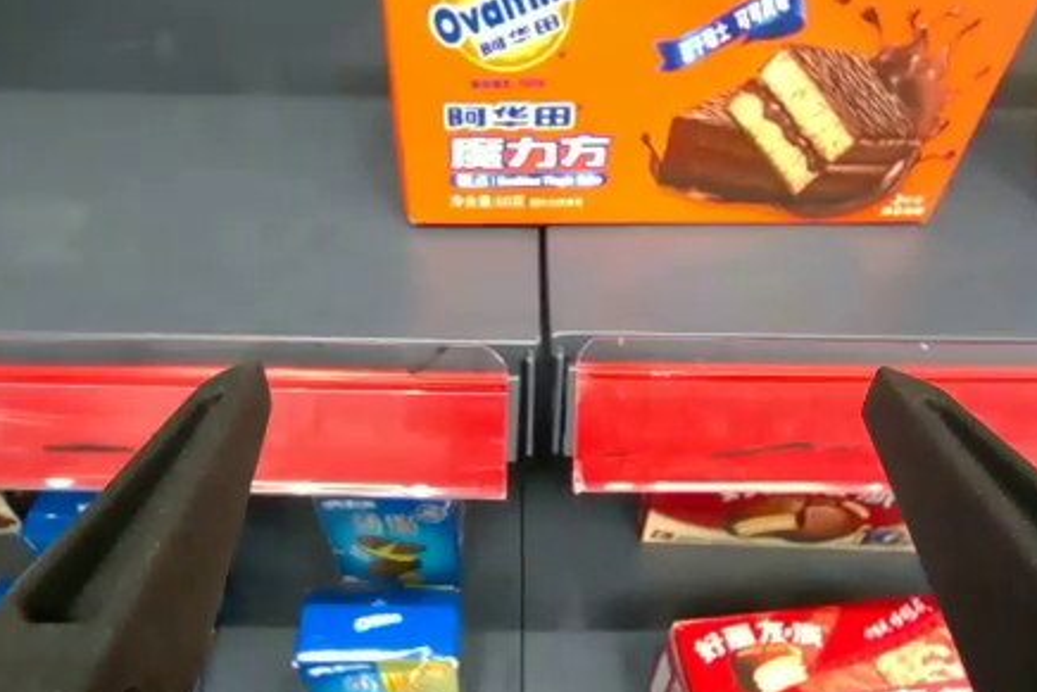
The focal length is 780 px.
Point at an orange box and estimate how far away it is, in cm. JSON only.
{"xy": [712, 93], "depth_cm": 23.1}
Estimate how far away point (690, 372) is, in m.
0.229
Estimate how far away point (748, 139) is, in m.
0.243
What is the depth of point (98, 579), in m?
0.081
